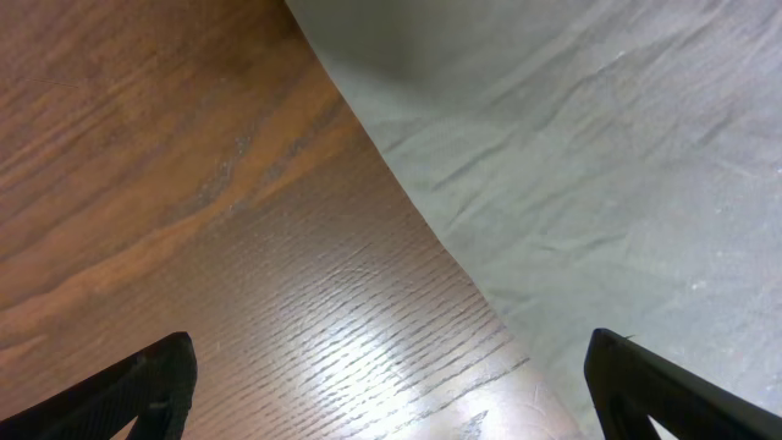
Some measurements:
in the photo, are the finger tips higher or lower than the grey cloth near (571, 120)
lower
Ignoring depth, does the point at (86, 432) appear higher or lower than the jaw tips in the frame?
lower
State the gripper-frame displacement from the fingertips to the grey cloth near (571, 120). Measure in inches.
right: 3.5 / up: 1.4 / forward: 4.8
